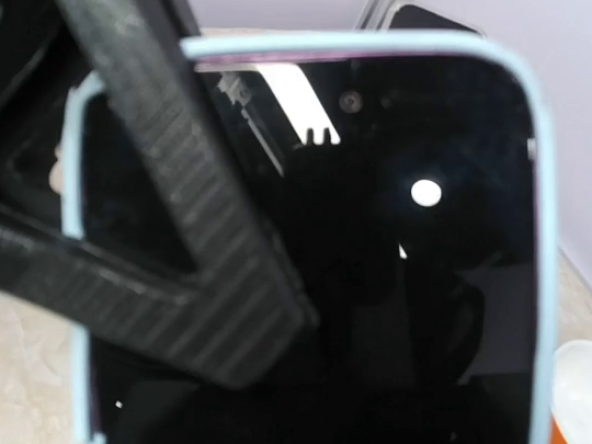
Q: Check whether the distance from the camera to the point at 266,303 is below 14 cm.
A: Yes.
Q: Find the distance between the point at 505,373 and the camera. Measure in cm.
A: ~7.8 cm.
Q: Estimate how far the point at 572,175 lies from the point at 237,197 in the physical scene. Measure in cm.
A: ~59.1 cm.
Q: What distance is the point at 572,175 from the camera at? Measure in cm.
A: ~57.3 cm.
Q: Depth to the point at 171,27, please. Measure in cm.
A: ~7.6 cm.
